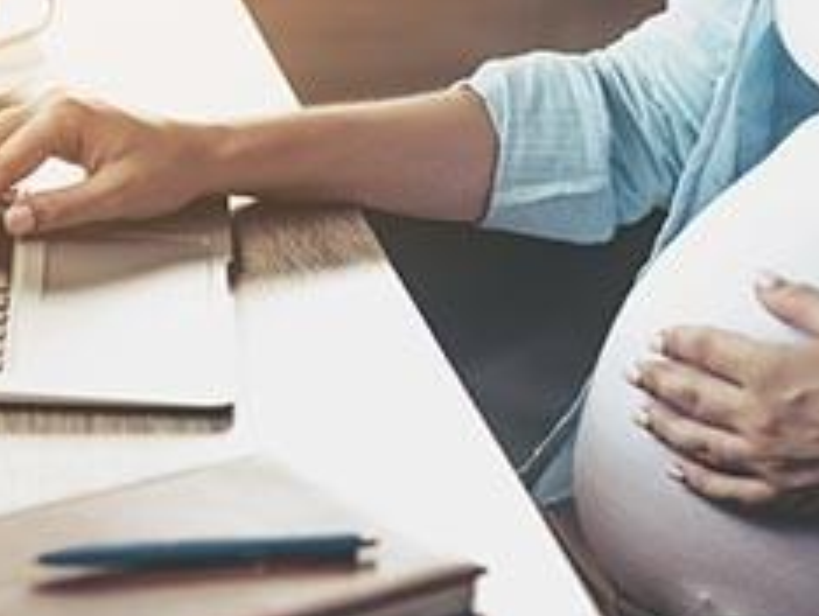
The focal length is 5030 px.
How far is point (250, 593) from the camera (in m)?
1.987
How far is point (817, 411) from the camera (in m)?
2.350
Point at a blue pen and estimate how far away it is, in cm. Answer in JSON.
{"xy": [211, 551], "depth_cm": 199.7}
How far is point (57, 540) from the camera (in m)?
2.016
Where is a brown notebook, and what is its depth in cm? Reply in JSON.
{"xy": [138, 614], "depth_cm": 196.2}
